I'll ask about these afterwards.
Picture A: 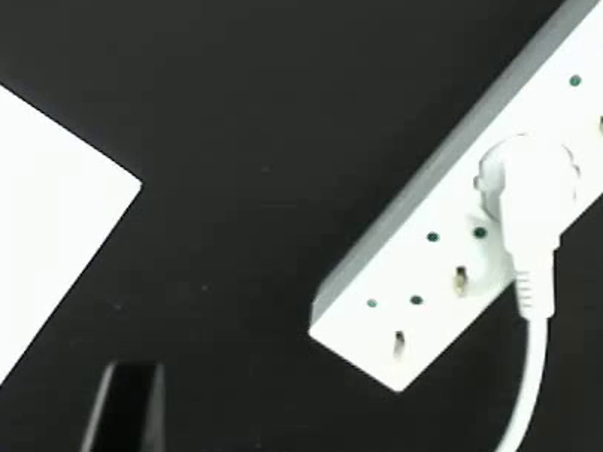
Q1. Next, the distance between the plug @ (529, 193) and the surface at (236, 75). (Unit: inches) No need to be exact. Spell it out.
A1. five inches

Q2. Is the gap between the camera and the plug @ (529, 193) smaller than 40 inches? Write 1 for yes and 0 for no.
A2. 1

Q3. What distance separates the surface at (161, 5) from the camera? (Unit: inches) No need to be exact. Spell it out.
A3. eighteen inches

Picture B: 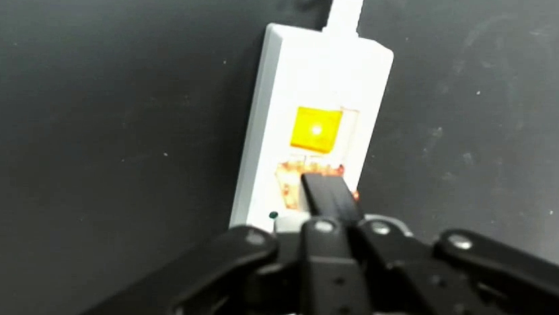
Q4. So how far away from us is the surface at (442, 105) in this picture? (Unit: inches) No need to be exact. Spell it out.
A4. eleven inches

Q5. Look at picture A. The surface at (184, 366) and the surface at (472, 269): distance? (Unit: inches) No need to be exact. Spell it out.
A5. six inches

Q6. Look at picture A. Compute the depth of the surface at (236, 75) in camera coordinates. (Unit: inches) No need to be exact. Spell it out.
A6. eighteen inches

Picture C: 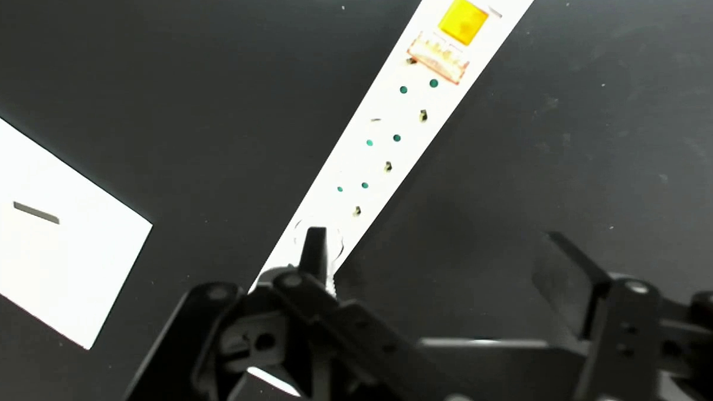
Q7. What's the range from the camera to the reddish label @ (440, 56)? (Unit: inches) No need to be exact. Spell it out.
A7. ten inches

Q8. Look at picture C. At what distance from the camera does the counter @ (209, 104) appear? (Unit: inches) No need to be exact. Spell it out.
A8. thirteen inches

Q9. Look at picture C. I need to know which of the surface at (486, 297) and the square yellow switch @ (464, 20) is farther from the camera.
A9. the surface at (486, 297)

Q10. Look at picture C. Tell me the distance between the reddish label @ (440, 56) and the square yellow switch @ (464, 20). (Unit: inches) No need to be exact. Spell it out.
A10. one inch

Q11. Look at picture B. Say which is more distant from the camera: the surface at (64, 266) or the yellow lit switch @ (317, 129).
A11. the surface at (64, 266)

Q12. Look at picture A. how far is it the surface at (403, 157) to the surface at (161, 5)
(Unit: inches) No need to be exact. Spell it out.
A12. five inches

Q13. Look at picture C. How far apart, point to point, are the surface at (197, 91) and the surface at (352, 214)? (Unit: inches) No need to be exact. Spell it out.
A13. six inches

